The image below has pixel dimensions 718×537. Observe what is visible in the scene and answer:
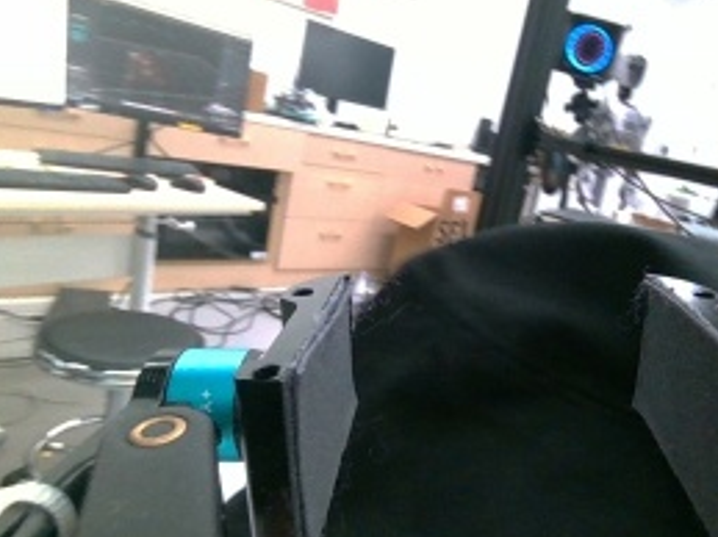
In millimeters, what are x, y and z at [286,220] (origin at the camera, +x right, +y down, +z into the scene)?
(-360, -250, 3211)

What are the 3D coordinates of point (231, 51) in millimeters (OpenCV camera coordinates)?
(-373, -651, 1884)

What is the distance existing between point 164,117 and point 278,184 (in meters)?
1.327

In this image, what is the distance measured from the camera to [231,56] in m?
1.890

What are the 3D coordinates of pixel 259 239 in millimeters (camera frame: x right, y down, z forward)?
(-517, -152, 3308)

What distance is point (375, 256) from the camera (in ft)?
11.970

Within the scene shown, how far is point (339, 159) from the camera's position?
328.9cm

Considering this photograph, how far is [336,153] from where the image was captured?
3269 millimetres

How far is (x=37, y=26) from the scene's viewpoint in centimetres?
153.8

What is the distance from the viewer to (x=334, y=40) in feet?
11.029

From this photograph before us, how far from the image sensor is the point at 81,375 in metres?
1.175

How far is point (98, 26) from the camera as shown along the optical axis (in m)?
1.649

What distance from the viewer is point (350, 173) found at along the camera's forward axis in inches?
132.52

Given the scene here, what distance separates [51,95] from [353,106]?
2.138 meters
